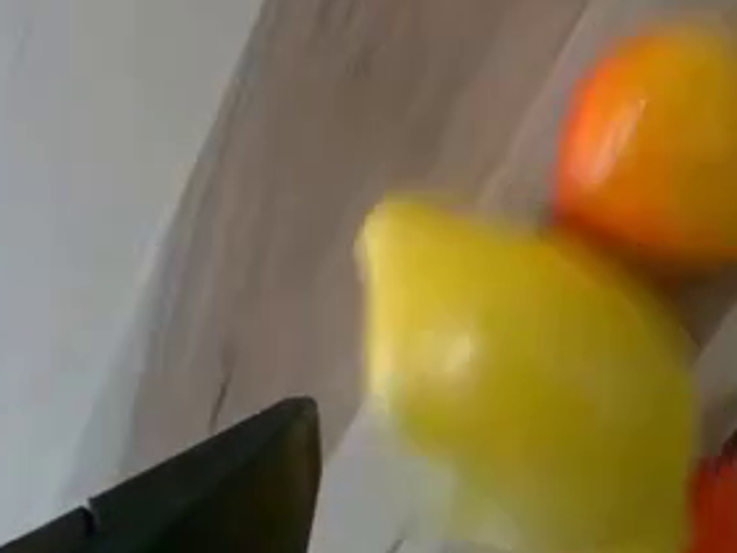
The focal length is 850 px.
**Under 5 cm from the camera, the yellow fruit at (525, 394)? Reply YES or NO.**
NO

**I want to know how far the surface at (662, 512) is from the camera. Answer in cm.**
approx. 11.0 cm

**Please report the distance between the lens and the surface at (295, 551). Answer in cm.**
approx. 10.0 cm

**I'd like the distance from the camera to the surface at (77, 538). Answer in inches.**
approx. 2.9 in

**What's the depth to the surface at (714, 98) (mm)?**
approx. 104 mm

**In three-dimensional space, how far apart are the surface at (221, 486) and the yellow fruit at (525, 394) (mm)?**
approx. 41 mm

